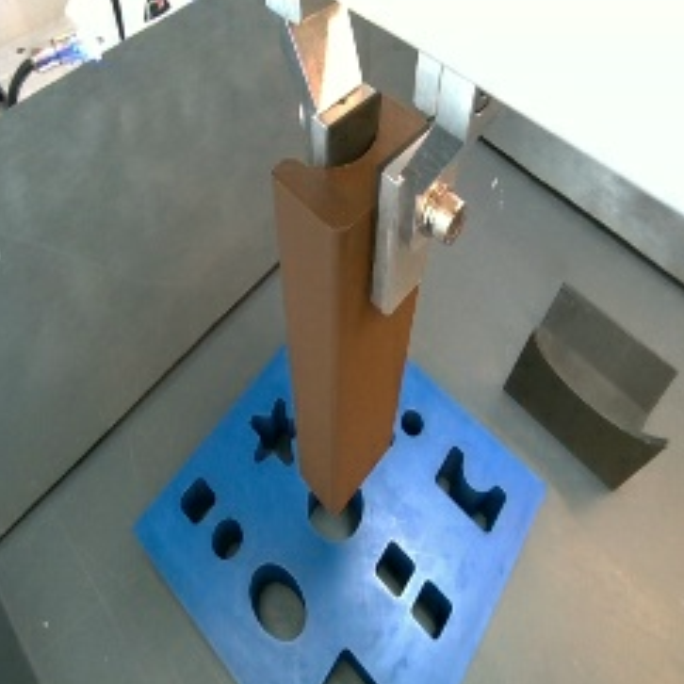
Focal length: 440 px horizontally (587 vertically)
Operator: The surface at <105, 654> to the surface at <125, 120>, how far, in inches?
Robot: 19.6 inches
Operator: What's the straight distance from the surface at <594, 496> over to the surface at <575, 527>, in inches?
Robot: 1.3 inches
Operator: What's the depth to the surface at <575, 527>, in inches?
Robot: 15.2 inches
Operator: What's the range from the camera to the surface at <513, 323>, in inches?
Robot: 18.8 inches
